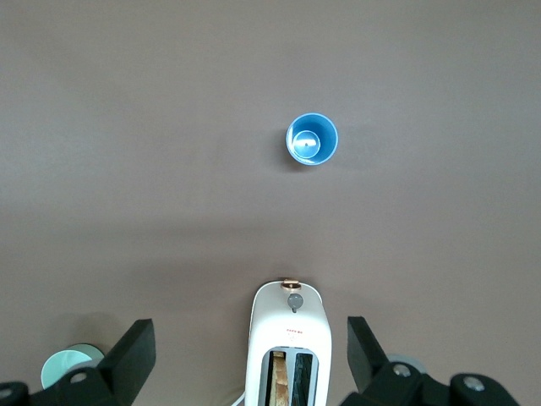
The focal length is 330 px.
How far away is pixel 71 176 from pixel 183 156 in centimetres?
22.9

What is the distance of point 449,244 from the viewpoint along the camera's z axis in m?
0.647

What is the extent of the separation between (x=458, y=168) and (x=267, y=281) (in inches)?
17.15

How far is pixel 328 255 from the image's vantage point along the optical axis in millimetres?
654

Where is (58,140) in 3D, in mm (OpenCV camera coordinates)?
(-422, -125, 639)

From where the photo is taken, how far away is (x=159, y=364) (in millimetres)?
686

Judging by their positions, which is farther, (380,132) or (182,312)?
(182,312)

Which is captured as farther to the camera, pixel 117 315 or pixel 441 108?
pixel 117 315

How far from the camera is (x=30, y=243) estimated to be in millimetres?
663

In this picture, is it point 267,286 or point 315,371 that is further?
point 267,286

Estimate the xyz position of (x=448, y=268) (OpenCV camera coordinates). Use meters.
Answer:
(0.353, 0.129, 0.652)

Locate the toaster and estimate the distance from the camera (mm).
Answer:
(254, 334), 516 mm

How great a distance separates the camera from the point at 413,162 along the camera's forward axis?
2.076 feet

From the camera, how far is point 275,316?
497mm

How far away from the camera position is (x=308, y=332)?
47.8 centimetres

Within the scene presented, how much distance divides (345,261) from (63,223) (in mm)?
573

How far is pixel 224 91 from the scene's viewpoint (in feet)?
2.055

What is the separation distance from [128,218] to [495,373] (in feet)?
2.685
